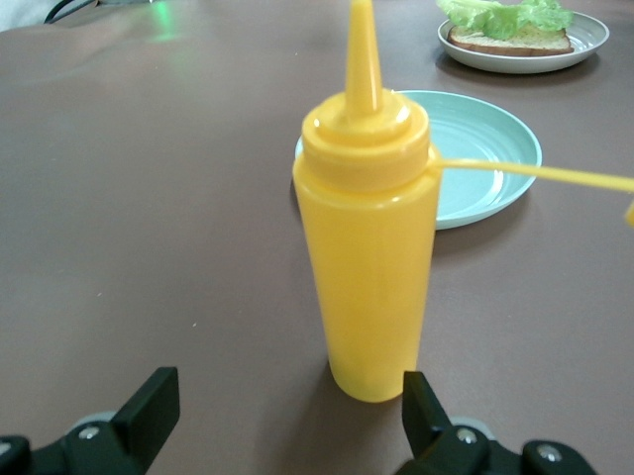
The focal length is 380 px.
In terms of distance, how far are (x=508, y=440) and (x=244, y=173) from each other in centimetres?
28.9

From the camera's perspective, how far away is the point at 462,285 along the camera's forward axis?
24.7 cm

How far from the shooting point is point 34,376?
0.753 feet

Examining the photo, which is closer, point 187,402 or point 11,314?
point 187,402

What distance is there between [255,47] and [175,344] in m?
0.532

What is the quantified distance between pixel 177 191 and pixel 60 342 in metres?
0.158

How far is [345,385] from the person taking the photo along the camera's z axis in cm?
19.6

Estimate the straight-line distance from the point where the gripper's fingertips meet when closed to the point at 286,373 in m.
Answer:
0.055

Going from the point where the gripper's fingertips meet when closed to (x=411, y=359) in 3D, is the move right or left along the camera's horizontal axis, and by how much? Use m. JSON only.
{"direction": "right", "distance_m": 0.054}

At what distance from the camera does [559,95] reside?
0.412 m

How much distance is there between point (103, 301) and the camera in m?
0.267

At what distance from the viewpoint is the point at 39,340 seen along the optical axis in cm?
24.8

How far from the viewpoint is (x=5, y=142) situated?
0.455 metres

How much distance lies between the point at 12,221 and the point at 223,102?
259 mm

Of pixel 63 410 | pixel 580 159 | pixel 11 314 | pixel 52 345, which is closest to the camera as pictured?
pixel 63 410

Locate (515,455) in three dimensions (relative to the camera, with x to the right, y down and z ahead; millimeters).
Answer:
(53, 58, 102)

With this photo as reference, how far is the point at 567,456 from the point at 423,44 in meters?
0.579

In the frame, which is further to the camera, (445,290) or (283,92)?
(283,92)

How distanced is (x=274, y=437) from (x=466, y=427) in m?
0.117

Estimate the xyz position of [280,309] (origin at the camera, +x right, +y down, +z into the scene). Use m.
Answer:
(-0.025, 0.045, 0.248)

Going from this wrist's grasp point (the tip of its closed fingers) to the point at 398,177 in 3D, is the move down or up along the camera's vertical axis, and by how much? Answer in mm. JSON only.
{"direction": "up", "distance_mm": 76}

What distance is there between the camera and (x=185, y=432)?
0.197 meters

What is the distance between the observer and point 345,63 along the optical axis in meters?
0.530

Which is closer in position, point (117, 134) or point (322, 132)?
point (322, 132)

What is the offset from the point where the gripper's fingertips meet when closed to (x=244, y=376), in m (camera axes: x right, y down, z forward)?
(-0.032, 0.018, 0.053)

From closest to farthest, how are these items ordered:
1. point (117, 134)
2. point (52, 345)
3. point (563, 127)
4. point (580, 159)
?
point (52, 345) → point (580, 159) → point (563, 127) → point (117, 134)

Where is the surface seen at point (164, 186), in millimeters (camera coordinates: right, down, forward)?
(-145, -49, 359)
